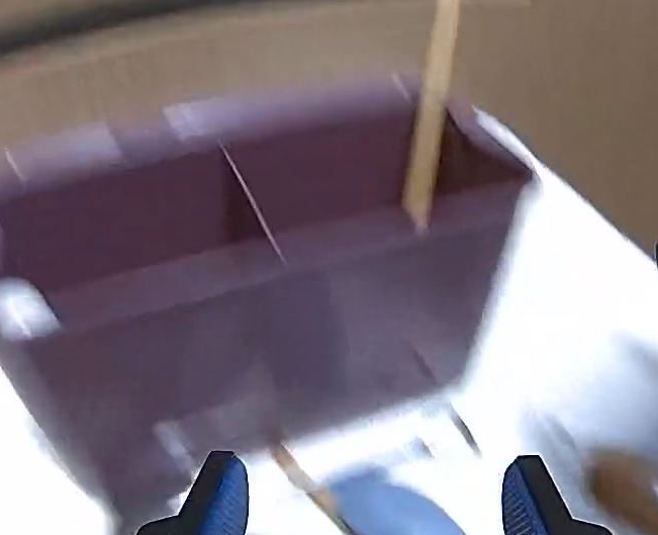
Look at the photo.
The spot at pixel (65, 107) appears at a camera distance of 0.344 meters.
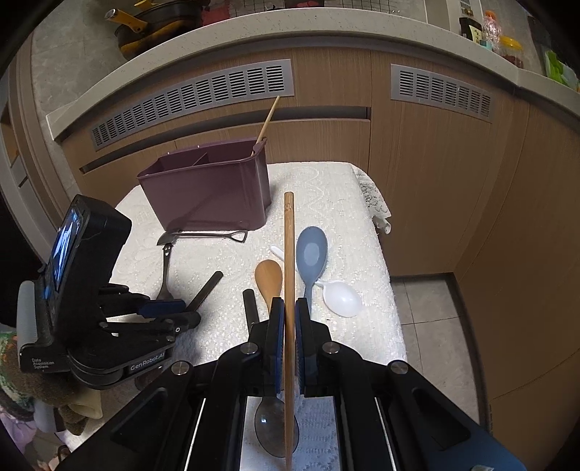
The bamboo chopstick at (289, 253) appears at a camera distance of 0.143 meters.
